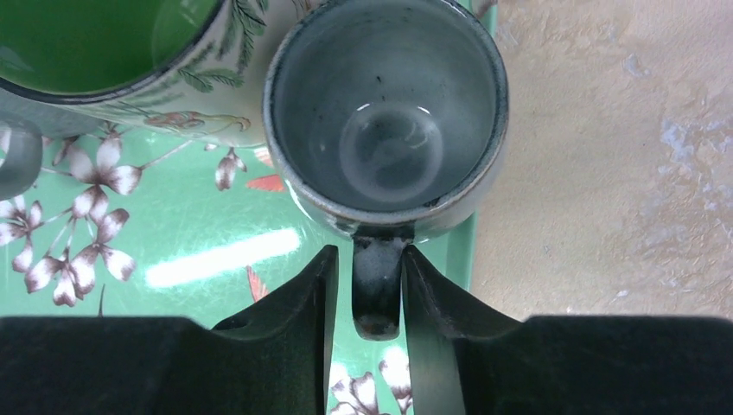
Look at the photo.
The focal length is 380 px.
(1) Check whether the end effector's approach axis comes within 2 cm of the dark grey mug at pixel 385,101. Write 1 for yes and 0 for no.
Solution: 0
(2) I need the approach-axis distance from the fingertips to the dark grey mug at pixel 385,101. (Unit: cm)
Solution: 3.5 cm
